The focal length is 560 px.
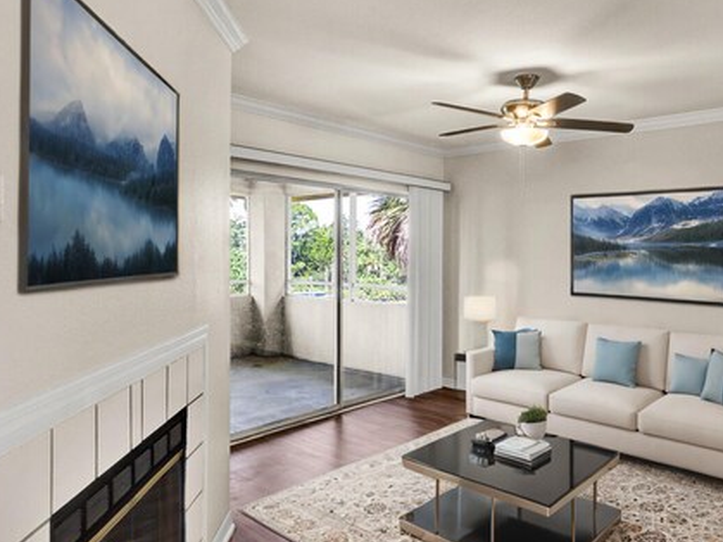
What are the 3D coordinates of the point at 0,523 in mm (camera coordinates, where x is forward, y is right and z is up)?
(1236, -722, -511)

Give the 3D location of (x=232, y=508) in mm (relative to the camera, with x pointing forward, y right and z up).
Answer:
(3499, -758, -1420)

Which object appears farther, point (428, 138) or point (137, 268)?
point (428, 138)

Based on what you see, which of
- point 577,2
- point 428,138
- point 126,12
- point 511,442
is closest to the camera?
point 126,12

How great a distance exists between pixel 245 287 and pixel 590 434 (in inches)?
115

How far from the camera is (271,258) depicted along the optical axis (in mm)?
4854

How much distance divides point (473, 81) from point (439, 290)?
9.07 feet

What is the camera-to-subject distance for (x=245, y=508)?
136 inches

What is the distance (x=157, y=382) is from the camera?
6.76 feet

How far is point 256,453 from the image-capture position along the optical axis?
4379mm

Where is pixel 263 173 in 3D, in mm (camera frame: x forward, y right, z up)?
(4525, -756, 771)

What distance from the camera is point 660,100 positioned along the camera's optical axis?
398 centimetres

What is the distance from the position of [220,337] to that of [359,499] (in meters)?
1.39

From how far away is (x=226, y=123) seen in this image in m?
3.01

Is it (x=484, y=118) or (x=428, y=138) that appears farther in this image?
(x=428, y=138)

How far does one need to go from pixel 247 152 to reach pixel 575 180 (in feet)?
9.76

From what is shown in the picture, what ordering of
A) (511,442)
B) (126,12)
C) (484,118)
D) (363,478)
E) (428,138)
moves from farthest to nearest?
(428,138), (484,118), (363,478), (511,442), (126,12)

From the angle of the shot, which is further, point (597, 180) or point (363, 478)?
point (597, 180)

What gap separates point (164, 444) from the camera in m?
2.19

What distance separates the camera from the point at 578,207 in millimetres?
5066

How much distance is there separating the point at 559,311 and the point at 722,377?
1692mm

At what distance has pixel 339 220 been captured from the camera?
5.30 metres

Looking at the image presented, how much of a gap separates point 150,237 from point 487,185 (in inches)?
172
